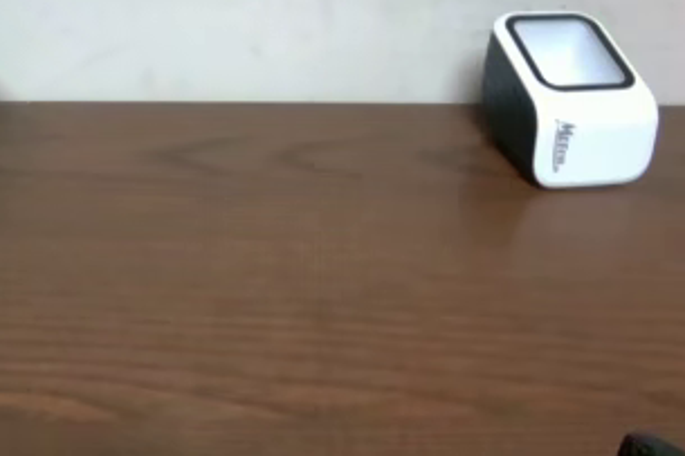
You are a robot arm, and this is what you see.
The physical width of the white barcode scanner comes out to 119 mm.
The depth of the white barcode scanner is 474 mm.
